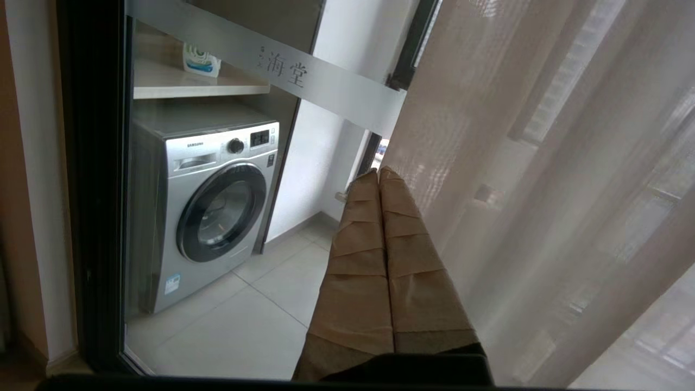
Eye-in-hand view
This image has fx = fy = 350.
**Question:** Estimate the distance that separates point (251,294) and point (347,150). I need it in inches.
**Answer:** about 36 inches

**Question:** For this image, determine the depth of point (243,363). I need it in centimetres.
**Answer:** about 132 centimetres

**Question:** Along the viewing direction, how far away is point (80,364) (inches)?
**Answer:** about 44 inches

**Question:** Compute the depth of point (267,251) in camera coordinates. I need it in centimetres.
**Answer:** about 184 centimetres

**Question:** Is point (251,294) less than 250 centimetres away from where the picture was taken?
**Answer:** yes

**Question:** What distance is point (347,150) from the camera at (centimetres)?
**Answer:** about 200 centimetres

